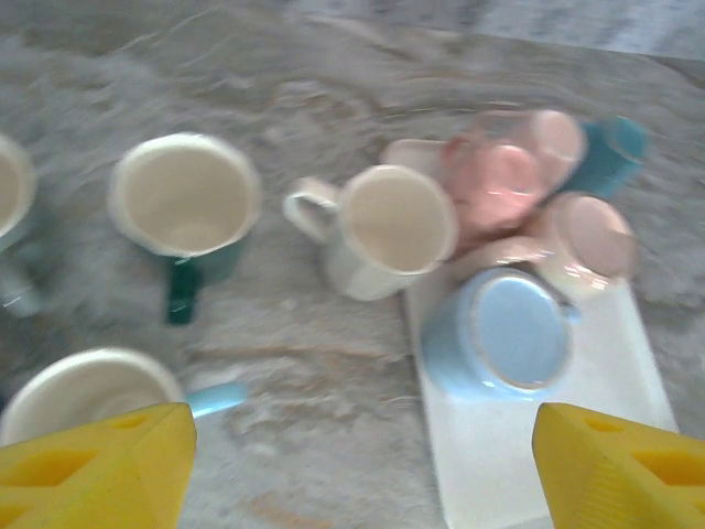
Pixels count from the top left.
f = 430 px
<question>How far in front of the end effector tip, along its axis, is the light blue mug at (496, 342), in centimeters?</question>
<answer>19.6 cm.</answer>
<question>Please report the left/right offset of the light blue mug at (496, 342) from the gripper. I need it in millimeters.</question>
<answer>99 mm right.</answer>
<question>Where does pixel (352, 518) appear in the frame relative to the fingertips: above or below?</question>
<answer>Below.</answer>
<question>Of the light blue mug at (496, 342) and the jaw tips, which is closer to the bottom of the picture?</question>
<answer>The jaw tips.</answer>
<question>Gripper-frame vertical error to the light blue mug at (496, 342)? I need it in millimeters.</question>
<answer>118 mm down.</answer>
